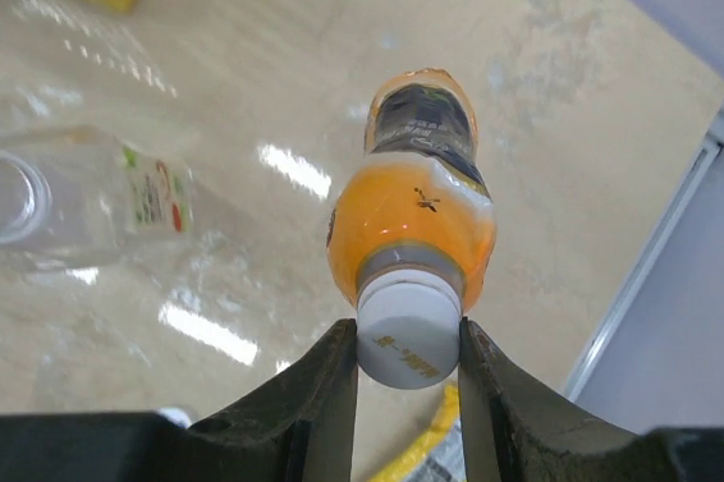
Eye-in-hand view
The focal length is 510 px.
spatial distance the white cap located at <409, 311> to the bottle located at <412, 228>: 2.7 centimetres.
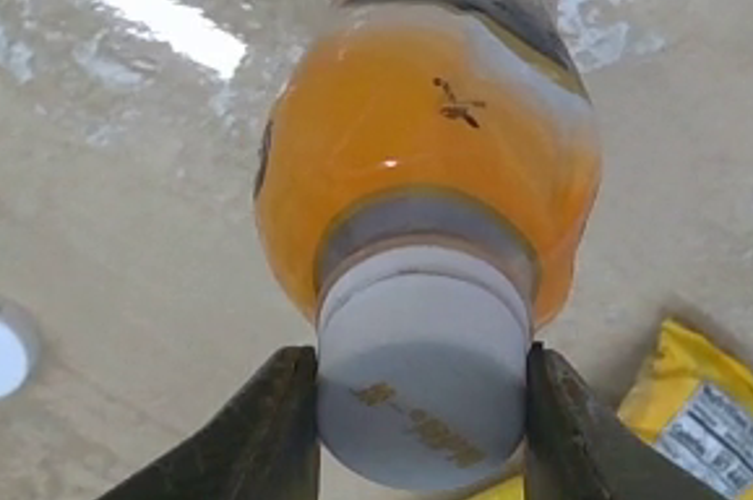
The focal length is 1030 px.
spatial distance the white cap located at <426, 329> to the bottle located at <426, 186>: 2.3 centimetres.
